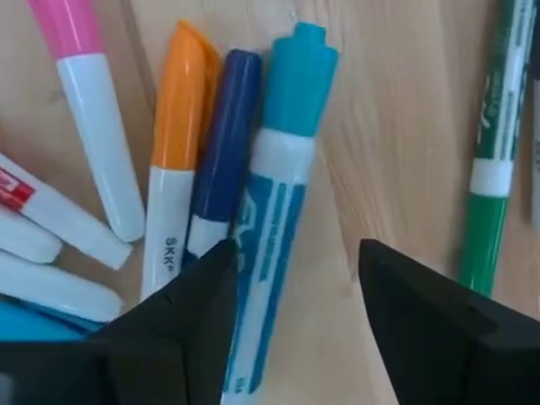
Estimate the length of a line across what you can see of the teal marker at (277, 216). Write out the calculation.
Physical size ≈ 1.6 cm
Endpoints: (240, 207), (298, 221)
Size in the image = √((298 − 240)² + (221 − 207)²) = 60 px
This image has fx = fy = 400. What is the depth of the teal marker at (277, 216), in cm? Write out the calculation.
Depth = focal length × physical size ÷ size in the image = 400 × 1.6 ÷ 60 = 10.7 cm
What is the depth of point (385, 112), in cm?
12.5
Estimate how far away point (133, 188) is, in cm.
11.3
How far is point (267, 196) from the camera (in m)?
0.11
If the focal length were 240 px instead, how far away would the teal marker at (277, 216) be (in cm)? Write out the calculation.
Depth = focal length × physical size ÷ size in the image = 240 × 1.6 ÷ 60 = 6.4 cm
